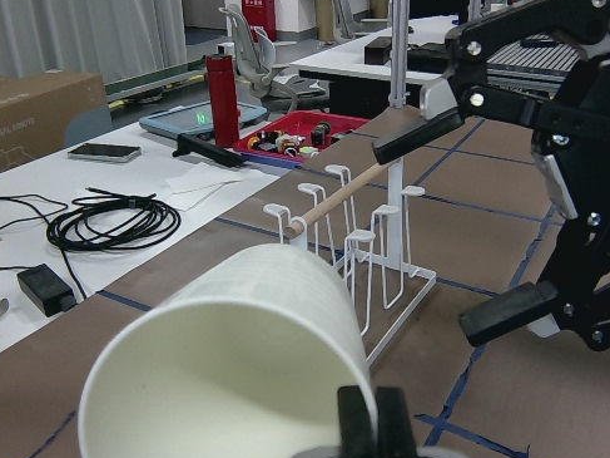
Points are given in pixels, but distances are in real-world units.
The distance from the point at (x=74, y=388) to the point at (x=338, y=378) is 50.3 centimeters.
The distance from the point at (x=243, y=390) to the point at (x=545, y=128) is 14.7 centimeters.
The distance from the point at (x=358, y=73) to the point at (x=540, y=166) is 190.9 centimeters.
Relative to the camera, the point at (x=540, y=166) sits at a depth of 22.0 centimeters.
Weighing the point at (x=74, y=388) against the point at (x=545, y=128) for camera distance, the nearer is the point at (x=545, y=128).
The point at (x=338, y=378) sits 20.9 centimeters from the camera.
